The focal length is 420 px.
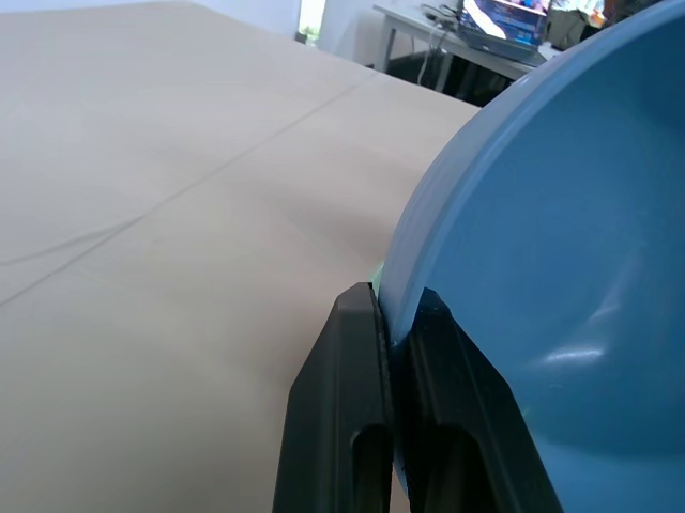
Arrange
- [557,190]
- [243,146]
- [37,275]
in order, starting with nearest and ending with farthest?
[557,190], [37,275], [243,146]

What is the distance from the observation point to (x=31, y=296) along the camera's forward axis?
0.240 m

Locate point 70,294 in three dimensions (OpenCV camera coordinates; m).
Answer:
(-0.161, 0.022, 0.247)

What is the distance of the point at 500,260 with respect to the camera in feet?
0.387

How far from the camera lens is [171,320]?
247mm

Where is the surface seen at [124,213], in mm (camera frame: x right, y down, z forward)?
(-161, -33, 310)

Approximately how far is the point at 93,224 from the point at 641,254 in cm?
31.5

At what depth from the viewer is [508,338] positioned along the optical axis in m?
0.131

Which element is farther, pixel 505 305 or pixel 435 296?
pixel 505 305

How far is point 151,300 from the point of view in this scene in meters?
0.256

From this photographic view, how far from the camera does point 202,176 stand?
36.5cm

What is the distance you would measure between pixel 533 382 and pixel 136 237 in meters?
0.265

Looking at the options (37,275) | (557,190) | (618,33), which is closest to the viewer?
(618,33)

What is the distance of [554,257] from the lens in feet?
0.413

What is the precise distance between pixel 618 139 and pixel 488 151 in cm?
7.1

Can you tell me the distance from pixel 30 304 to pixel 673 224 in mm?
300

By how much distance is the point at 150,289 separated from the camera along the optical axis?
262 millimetres

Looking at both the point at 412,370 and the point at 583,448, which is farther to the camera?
the point at 583,448

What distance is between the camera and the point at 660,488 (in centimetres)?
13.8

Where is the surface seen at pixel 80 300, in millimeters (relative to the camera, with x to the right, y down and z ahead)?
(-153, 25, 245)

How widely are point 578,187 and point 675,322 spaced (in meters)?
0.061

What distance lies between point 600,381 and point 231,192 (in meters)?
0.297

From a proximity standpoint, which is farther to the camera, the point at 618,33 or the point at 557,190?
the point at 557,190
